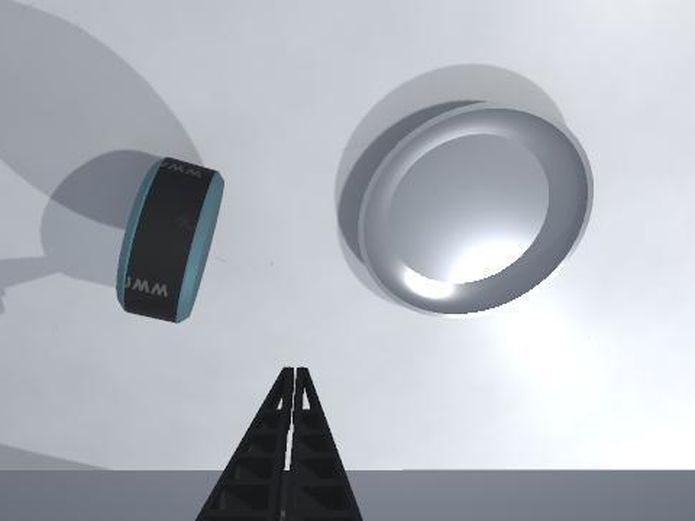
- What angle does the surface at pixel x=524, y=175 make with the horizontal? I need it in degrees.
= 0
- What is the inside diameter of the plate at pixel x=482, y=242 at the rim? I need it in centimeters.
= 14
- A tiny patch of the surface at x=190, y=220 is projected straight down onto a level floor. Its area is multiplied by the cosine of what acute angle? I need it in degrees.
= 45
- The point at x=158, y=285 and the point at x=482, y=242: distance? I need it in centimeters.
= 21
